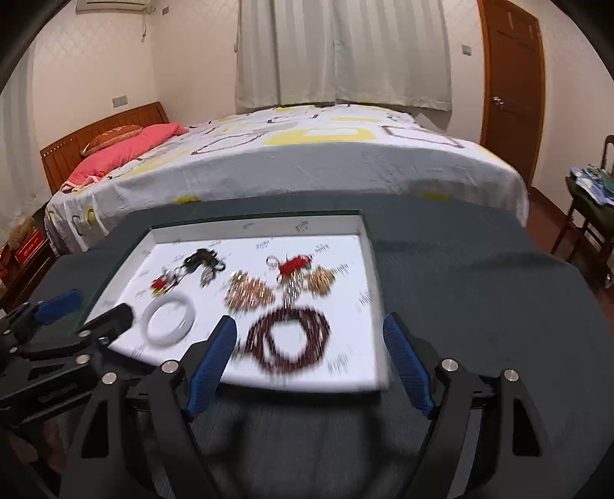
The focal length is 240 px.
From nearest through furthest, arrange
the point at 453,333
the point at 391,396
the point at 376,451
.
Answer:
the point at 376,451 → the point at 391,396 → the point at 453,333

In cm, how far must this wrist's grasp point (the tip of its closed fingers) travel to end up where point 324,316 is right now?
7.3

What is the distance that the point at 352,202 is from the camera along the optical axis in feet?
1.32

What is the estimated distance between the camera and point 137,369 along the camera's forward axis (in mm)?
165

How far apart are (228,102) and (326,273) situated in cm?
200.6

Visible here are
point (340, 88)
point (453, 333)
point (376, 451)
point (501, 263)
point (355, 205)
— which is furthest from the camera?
point (340, 88)

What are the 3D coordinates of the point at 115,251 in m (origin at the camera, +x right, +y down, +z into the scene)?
(-0.378, -0.014, 0.339)

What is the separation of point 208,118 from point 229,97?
0.28 metres

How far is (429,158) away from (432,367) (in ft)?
1.49

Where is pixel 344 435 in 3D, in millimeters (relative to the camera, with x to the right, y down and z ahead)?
(24, 122, 128)

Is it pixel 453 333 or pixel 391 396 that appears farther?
pixel 453 333

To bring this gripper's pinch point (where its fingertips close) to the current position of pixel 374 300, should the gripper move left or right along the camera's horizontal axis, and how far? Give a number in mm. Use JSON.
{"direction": "right", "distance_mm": 55}

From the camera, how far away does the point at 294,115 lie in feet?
3.42

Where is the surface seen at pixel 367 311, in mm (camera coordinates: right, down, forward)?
(53, 48, 207)

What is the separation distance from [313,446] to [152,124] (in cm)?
238.9

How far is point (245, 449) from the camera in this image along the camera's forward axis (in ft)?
0.40

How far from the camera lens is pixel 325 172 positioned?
0.45 meters

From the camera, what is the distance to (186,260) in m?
0.27

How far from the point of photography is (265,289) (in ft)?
0.78

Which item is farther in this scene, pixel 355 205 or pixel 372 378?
pixel 355 205

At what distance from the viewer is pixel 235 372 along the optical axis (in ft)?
0.56

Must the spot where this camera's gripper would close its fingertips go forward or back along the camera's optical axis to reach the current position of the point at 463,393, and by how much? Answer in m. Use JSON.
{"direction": "back", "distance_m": 0.074}

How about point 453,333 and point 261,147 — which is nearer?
point 453,333

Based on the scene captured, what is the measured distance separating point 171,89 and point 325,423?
98.48 inches

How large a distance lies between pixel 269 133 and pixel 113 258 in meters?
0.54

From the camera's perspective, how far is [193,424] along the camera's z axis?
0.437 ft

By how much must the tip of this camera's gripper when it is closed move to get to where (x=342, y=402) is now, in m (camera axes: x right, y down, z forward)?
(0.022, 0.068, 0.018)
